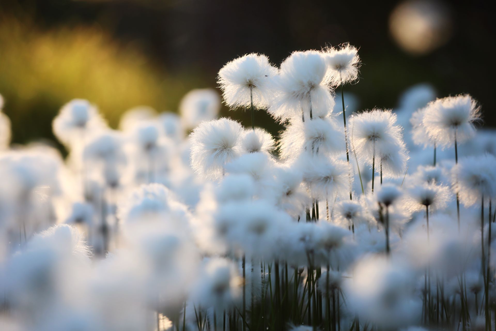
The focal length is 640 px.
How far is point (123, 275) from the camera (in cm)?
27.5
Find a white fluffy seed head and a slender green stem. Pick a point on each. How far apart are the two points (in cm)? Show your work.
White fluffy seed head: pixel (301, 88), depth ≈ 39.2 cm
Slender green stem: pixel (346, 131), depth ≈ 41.0 cm
Difference in the image plane ≈ 3.9 cm
Depth difference = 41.0 - 39.2 = 1.8 cm
Distance = sqrt(difference in the image plane^2 + depth difference^2) = sqrt(3.9^2 + 1.8^2) = 4.3 cm
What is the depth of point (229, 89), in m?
0.425
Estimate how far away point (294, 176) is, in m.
0.361
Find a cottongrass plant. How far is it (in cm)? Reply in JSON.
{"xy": [247, 83], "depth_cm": 41.8}
